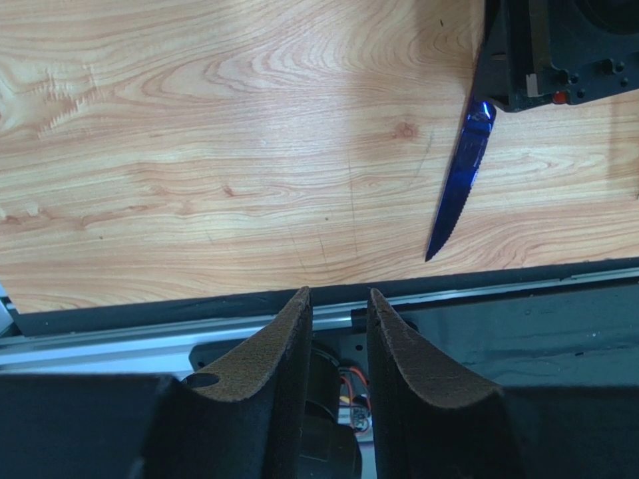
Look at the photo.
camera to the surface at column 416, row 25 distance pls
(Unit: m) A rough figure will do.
0.25
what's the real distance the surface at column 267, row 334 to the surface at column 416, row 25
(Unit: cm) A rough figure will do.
23
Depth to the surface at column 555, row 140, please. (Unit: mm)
278
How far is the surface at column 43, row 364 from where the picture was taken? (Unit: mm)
418
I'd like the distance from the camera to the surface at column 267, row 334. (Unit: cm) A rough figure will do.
10
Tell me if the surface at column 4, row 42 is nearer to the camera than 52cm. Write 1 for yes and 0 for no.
1
